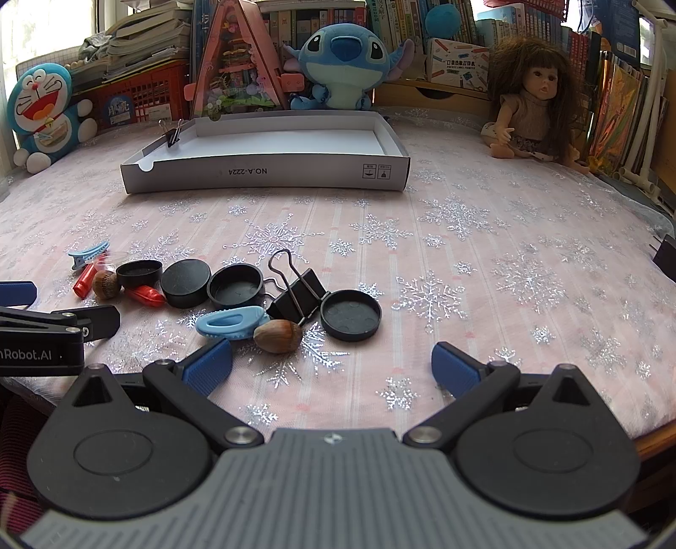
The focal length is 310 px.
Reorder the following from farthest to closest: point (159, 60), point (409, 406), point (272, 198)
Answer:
point (159, 60), point (272, 198), point (409, 406)

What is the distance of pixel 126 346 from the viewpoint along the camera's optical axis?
14.5 cm

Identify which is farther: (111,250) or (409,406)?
(111,250)

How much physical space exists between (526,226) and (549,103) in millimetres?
343

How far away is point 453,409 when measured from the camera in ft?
0.21

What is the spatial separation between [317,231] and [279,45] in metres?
0.51

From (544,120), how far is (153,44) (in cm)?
76.4

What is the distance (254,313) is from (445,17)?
62.5 centimetres

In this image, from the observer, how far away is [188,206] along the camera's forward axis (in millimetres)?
266

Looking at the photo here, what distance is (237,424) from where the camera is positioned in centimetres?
6.0

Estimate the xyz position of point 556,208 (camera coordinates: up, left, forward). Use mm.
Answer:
(71, -261, 300)

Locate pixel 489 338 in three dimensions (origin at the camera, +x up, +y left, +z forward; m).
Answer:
(-0.040, -0.089, 0.164)

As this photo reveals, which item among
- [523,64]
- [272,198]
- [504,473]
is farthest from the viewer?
[523,64]

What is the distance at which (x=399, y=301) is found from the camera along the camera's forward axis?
187 mm

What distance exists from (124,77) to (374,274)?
69.1cm

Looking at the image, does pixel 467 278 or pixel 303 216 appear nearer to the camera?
pixel 467 278

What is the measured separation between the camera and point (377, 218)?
25.8 cm

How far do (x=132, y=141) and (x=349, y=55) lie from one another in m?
0.42

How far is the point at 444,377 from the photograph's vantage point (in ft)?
0.41

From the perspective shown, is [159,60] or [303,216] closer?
[303,216]

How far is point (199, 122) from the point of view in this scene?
0.45 meters

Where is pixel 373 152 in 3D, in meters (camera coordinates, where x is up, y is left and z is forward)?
(0.149, -0.049, 0.380)

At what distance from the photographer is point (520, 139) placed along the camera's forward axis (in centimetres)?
44.8
